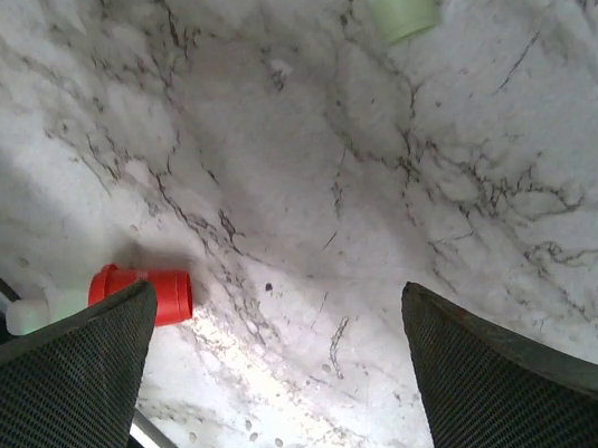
the depth at point 419,399 in cm?
Answer:
21.8 centimeters
How far apart are point 53,436 and point 515,129 in real space, point to point in cm?
Answer:
21.5 centimeters
How far from the camera would you say point 576,292 is in cm?
Answer:
21.3 centimeters
What's the depth to point 177,67 in cm?
Answer:
21.2 centimeters
For the log: distance between point 419,399 and point 351,48 in cm?
Answer:
17.4 centimeters
Of the two, point 253,0 and point 53,436, which one is farther back?
Answer:
point 253,0
